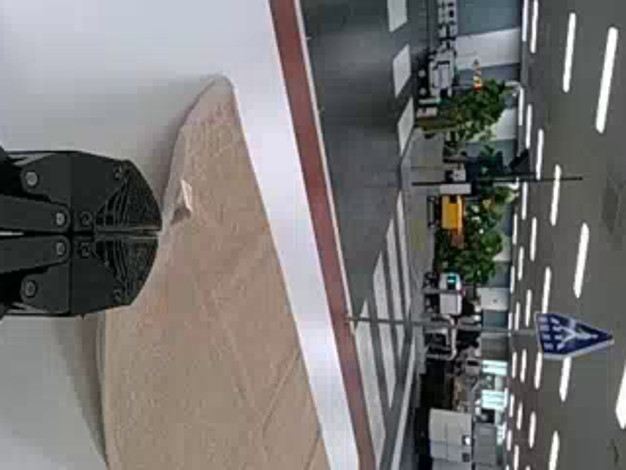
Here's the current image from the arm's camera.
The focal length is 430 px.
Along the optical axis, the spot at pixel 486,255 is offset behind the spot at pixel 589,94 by 15ft.
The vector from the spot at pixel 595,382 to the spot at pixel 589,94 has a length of 13ft.
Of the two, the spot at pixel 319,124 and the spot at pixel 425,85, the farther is the spot at pixel 425,85.
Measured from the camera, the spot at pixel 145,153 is 1ft away.
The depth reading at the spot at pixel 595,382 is 19ft.
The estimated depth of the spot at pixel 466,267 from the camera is 34ft.
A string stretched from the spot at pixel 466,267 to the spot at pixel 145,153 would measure 36ft.
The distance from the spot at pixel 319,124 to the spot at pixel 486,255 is 28ft.
